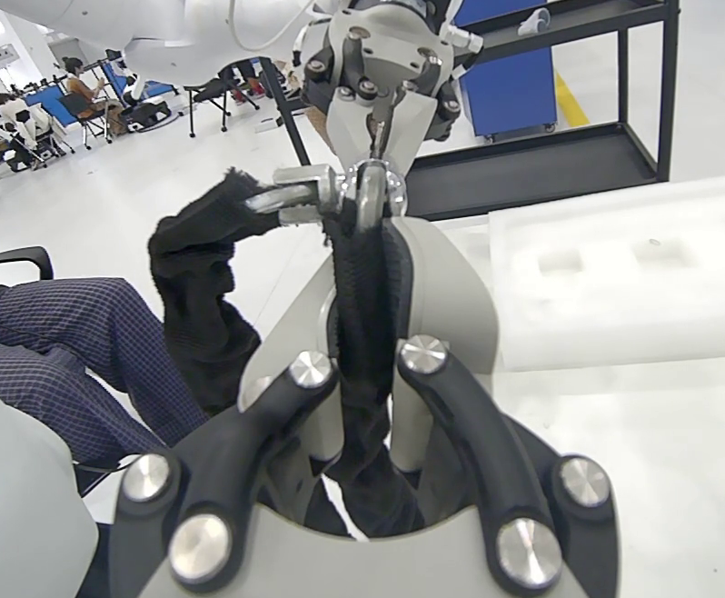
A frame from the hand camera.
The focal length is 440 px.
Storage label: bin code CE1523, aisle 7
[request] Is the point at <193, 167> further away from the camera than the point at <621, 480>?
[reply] Yep.
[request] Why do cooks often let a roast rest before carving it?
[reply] Resting lets the juices settle back into the meat so it stays moist when cut.
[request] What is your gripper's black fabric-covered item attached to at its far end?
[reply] The black fabric-covered item is joined to a shiny metal piece at its far end.
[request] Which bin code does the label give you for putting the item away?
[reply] The label gives bin code CE1523.
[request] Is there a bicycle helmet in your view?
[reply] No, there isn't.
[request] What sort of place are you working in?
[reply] You are in a bright indoor workspace with a white floor, where people are sitting in the background.
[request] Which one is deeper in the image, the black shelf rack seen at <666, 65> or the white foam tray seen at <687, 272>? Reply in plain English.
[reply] The black shelf rack is deeper.
